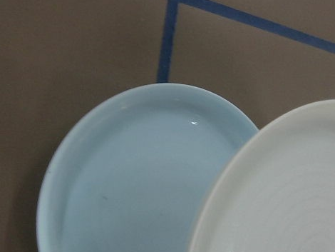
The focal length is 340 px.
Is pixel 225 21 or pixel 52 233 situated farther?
pixel 225 21

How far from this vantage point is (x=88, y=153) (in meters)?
0.227

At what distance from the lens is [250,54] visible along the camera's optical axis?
292mm

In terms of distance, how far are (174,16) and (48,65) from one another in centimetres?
10.5

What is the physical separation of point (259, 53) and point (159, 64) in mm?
94

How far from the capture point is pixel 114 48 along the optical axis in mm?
248

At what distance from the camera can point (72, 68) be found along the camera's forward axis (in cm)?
23.6

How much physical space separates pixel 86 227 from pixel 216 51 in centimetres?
17.1

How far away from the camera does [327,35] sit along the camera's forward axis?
324 millimetres

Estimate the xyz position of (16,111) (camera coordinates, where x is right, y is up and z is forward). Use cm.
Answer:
(-10.2, 1.0, 22.3)

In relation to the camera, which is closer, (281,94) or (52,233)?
(52,233)

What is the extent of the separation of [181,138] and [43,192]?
0.105 meters

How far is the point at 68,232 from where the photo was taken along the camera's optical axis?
224 mm

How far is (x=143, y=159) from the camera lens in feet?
0.805

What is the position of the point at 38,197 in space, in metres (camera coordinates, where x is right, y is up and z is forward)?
(-0.088, -0.049, 0.226)

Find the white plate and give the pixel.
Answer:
(301, 204)

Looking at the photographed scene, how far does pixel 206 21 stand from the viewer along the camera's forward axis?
27.6 cm
